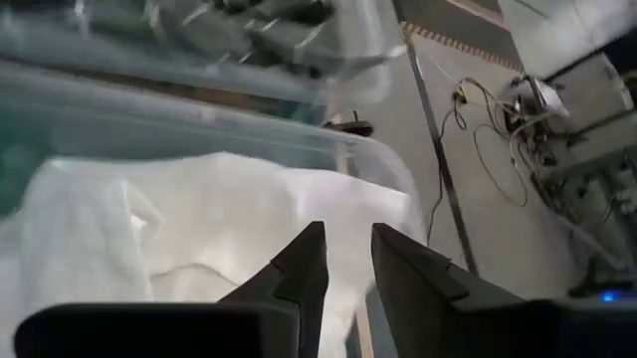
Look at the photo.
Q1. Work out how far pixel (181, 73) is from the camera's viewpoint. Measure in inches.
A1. 6.2in

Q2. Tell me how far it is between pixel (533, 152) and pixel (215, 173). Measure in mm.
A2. 2775mm

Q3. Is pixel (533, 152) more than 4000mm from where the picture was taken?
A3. no

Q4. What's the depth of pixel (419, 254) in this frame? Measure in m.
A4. 0.080m

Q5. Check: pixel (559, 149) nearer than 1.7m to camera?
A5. no

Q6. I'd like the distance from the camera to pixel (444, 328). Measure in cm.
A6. 6.1cm

